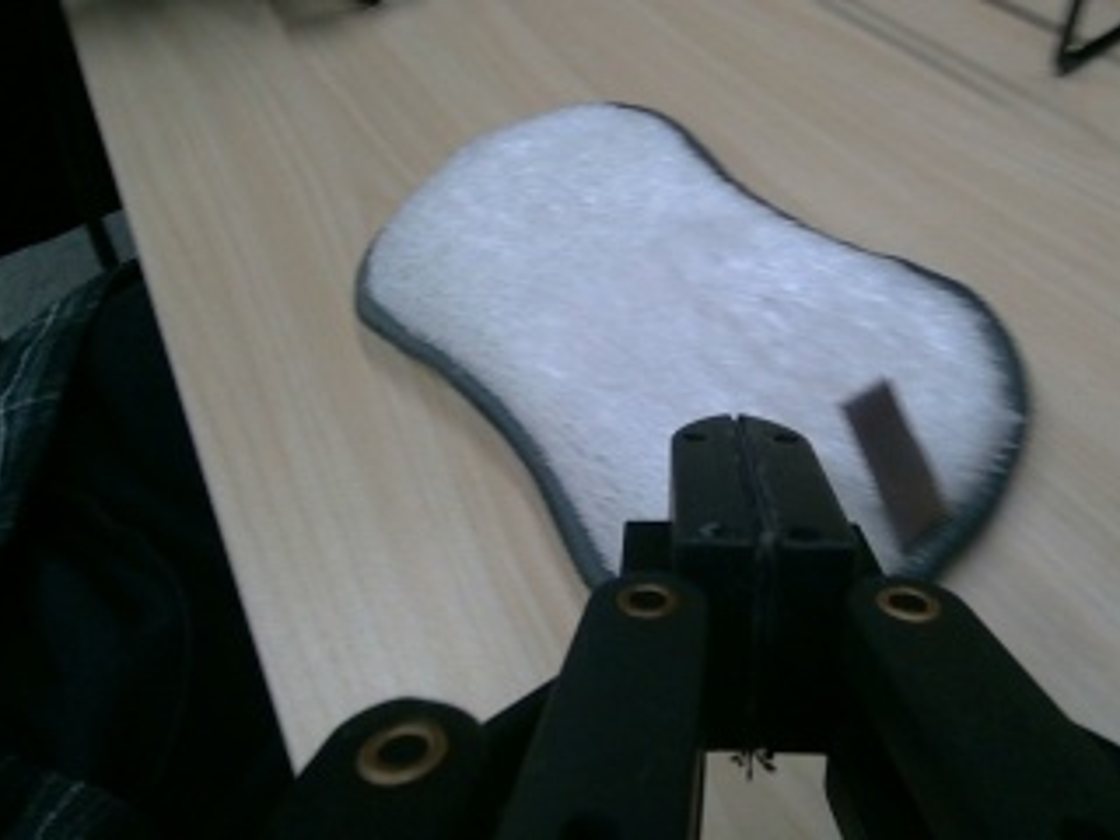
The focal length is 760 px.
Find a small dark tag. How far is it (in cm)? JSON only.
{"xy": [890, 463], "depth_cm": 14.2}
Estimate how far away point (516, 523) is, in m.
0.164
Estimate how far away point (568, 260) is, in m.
0.185
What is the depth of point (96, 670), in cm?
22.4
